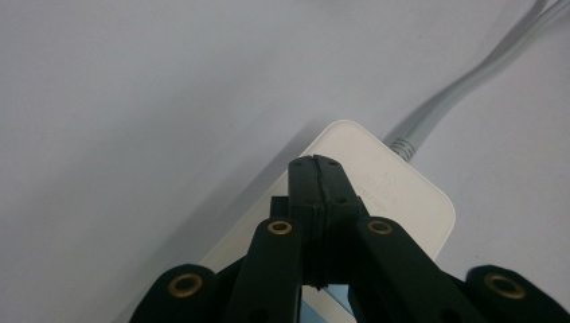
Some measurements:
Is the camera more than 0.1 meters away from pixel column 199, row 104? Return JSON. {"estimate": true}
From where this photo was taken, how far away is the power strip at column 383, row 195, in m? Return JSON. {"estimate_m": 0.126}
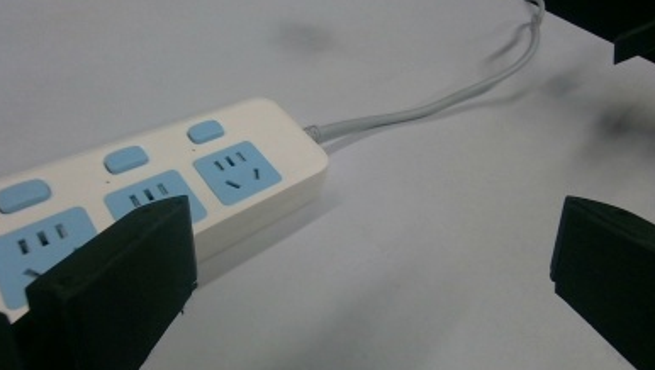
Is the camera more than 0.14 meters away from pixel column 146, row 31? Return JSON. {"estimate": true}
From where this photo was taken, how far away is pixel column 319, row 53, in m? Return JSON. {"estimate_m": 0.331}
